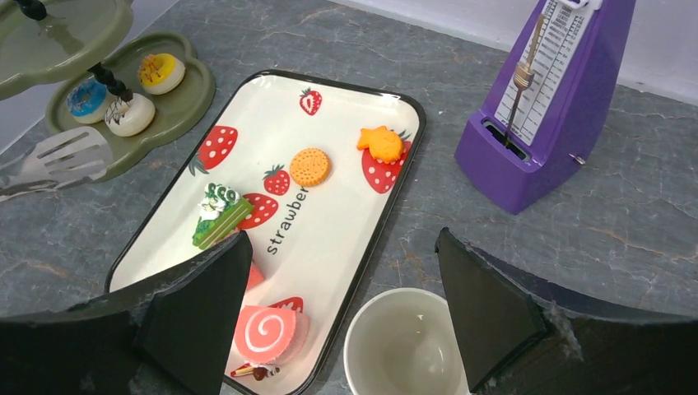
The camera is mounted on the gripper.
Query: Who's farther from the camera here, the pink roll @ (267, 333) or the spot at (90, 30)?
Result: spot at (90, 30)
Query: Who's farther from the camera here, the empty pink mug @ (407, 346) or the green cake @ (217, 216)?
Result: green cake
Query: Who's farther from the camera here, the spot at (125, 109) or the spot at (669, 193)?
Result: spot at (125, 109)
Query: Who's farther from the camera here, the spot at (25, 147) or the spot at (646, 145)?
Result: spot at (25, 147)
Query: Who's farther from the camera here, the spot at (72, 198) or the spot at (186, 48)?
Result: spot at (186, 48)
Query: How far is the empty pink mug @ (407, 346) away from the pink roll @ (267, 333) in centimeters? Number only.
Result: 11.8
